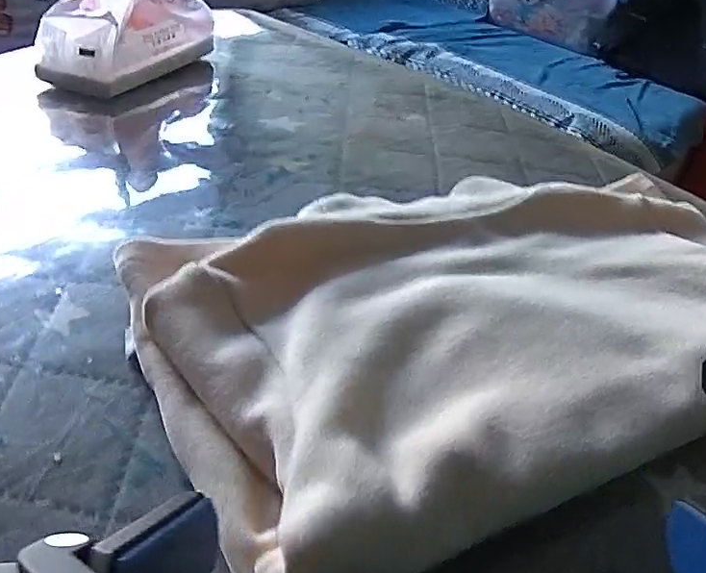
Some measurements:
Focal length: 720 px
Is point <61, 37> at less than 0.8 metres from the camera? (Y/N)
Y.
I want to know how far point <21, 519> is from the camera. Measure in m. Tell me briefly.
Close to 0.183 metres.
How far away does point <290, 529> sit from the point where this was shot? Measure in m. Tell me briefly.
Roughly 0.153 metres.
